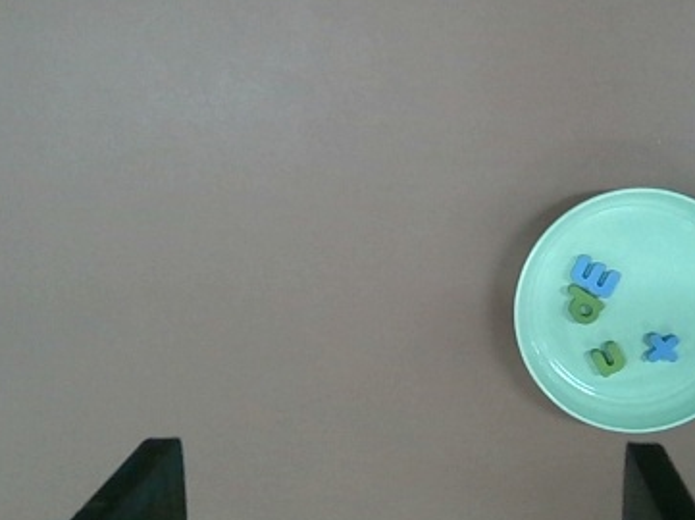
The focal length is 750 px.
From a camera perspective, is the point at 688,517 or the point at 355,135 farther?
the point at 355,135

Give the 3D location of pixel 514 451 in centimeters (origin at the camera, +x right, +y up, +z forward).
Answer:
(14.3, -16.3, 63.6)

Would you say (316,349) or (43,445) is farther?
(43,445)

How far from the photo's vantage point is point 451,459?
644 millimetres

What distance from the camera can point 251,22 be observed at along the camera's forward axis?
60.6 cm

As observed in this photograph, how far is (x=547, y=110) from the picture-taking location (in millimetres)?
585

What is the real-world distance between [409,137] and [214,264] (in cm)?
19.4

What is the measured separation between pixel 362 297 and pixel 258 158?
0.469ft

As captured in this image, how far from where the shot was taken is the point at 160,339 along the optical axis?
66.1 centimetres

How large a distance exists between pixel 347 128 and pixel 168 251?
182 mm

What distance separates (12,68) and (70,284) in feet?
0.601

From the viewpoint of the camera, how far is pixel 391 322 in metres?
0.632

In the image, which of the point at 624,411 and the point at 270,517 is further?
the point at 270,517

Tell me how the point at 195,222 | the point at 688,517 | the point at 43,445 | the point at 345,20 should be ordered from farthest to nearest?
the point at 43,445 > the point at 195,222 > the point at 345,20 > the point at 688,517

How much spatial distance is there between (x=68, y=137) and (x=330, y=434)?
329mm

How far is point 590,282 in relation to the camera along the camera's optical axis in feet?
1.935

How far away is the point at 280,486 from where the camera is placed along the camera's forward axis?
66.9 centimetres

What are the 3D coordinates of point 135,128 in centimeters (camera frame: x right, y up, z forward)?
(-17.2, 10.9, 63.3)

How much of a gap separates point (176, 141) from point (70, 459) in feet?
0.950

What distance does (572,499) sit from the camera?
0.636m

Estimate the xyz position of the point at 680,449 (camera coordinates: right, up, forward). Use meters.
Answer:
(0.283, -0.163, 0.616)

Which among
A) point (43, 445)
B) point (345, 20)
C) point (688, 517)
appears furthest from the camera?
point (43, 445)

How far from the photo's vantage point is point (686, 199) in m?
0.555
